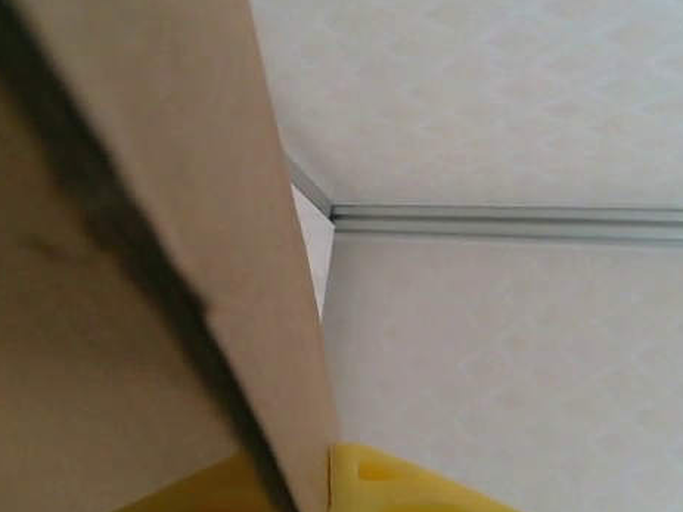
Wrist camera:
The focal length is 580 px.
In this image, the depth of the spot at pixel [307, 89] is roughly 498 millimeters.
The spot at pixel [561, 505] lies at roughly 618 millimeters from the camera.
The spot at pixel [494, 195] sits 672 millimeters from the camera.
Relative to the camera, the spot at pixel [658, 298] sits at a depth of 646 millimeters.
